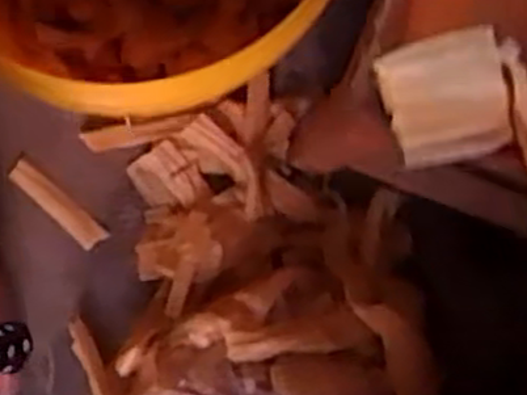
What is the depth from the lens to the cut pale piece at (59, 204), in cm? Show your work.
Opposite edges: (15, 164), (99, 244)
Physical size across the view ~ 8.6 cm
Apparent size = sqrt((99 - 15)**2 + (244 - 164)**2) = 116 px
Focal length ~ 940 px
Depth = focal length * physical size / apparent size = 940 * 8.6 / 116 = 69.7 cm
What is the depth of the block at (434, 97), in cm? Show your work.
Opposite edges: (431, 37), (463, 162)
Physical size across the view ~ 3.9 cm
Apparent size = sqrt((463 - 431)**2 + (162 - 37)**2) = 129 px
Depth = focal length * physical size / apparent size = 940 * 3.9 / 129 = 28.4 cm
